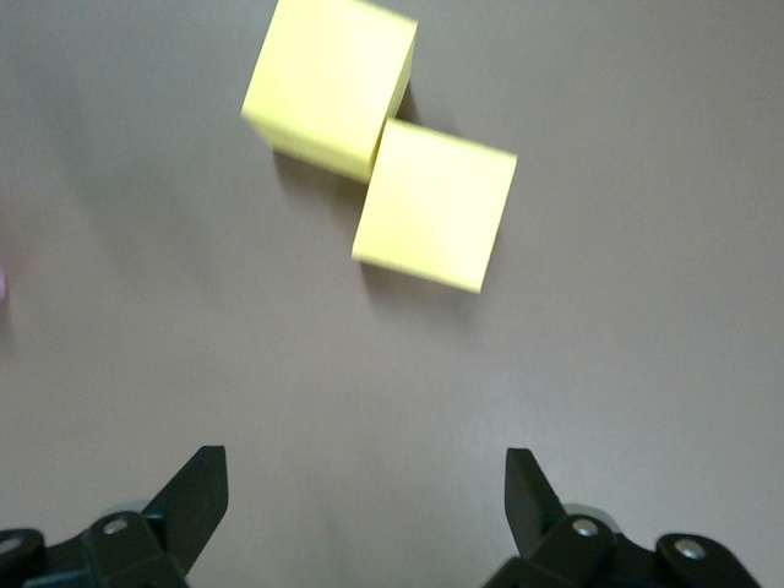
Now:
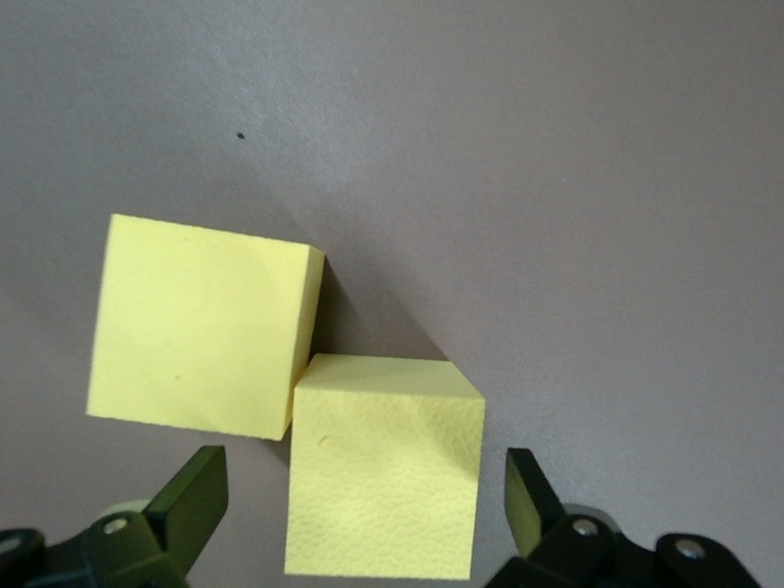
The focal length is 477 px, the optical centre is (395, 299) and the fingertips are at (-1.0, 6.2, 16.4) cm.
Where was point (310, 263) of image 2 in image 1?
[415, 39]
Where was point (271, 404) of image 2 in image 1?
[371, 123]
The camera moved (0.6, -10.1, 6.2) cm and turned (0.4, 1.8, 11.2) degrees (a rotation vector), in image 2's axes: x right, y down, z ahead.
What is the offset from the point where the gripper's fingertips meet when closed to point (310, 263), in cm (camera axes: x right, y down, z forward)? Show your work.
Match in image 1: (415, 39)
Lens distortion: small
Without the rotation = (415, 39) rotated by (-0.4, -1.8, -11.2) degrees = (350, 46)
Shift in y = 46 - 263 = -217 px
Pixels from centre = 46 - 299 = -253 px
Depth = (focal length * move down - pixels from centre * move ahead) / shift = (477 * (-10.1) - (-253) * 6.2) / (-217) = (-4817.7 - (-1568.6)) / (-217) = -3249.1 / (-217) = 15.0 cm
Right of the camera = (x - centre x) * depth / focal length = (310 - 395) * 15.0 / 477 = -2.7 cm
Down from the camera = (y - centre y) * depth / focal length = (263 - 299) * 15.0 / 477 = -1.1 cm
Offset = (right, down, depth) - fingertips = (-2.7, -1.1, 15.0) - (-1.0, 6.2, 16.4) = (-1.7, -7.3, -1.4) cm
Would closing now pinch that exact spot? no
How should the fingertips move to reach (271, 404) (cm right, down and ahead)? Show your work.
Match in image 1: (371, 123)
Lens distortion: small
Without the rotation = (371, 123) rotated by (-0.4, -1.8, -11.2) degrees = (323, 136)
Shift in y = 136 - 404 = -268 px
Pixels from centre = 136 - 299 = -163 px
Depth = (focal length * move down - pixels from centre * move ahead) / shift = (477 * (-10.1) - (-163) * 6.2) / (-268) = (-4817.7 - (-1010.6)) / (-268) = -3807.1 / (-268) = 14.2 cm
Right of the camera = (x - centre x) * depth / focal length = (271 - 395) * 14.2 / 477 = -3.7 cm
Down from the camera = (y - centre y) * depth / focal length = (404 - 299) * 14.2 / 477 = 3.1 cm
Offset = (right, down, depth) - fingertips = (-3.7, 3.1, 14.2) - (-1.0, 6.2, 16.4) = (-2.7, -3.1, -2.2) cm
Would closing now pinch that exact spot? no
